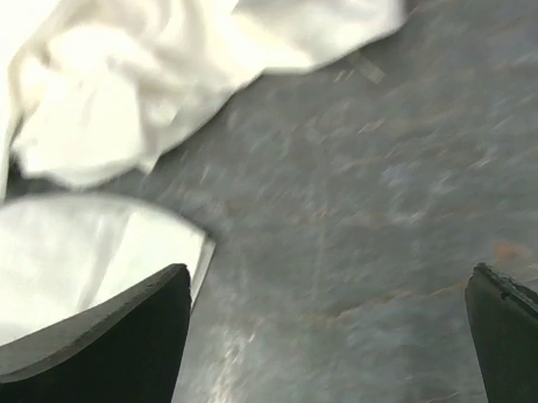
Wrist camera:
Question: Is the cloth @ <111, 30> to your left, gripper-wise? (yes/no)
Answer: Yes

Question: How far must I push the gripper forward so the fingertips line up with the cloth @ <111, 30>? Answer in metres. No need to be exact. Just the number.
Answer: 0.20

